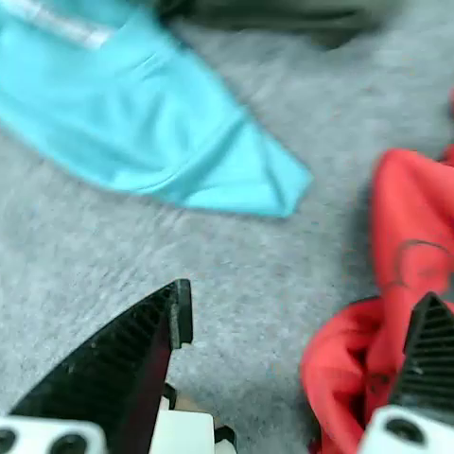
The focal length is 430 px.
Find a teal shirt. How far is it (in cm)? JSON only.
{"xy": [135, 122], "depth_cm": 21.8}
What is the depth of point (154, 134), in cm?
22.2
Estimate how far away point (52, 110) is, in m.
0.209
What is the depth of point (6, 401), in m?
0.275
